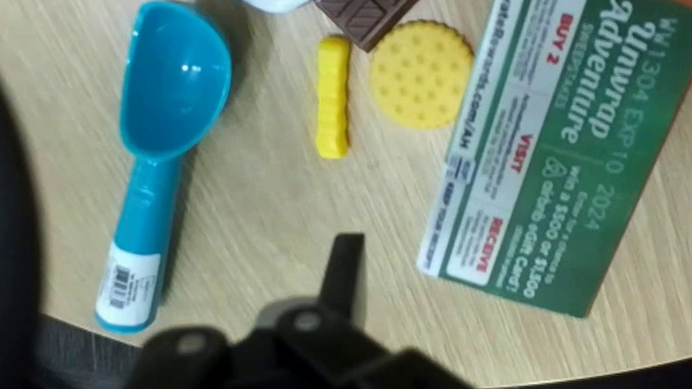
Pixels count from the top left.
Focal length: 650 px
Distance between the yellow stick at x=333, y=99 and the blue scoop at x=169, y=86 please
Answer in centimeters. Answer in a sentence.
=> A string stretched from the yellow stick at x=333, y=99 to the blue scoop at x=169, y=86 would measure 7.2 cm.
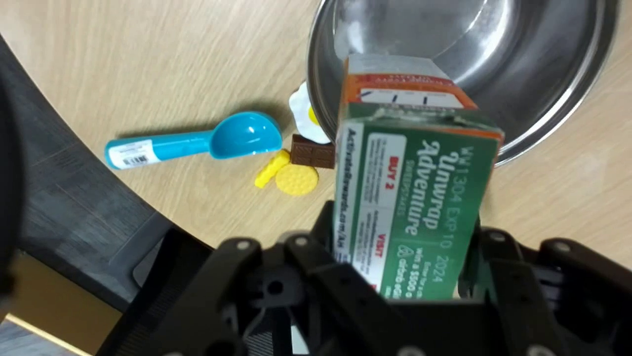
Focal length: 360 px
Distance between the blue scoop at x=198, y=143 and the box at x=414, y=198 please
Answer in centimeters. Answer in a sentence.
=> A string stretched from the blue scoop at x=198, y=143 to the box at x=414, y=198 would measure 27.5 cm.
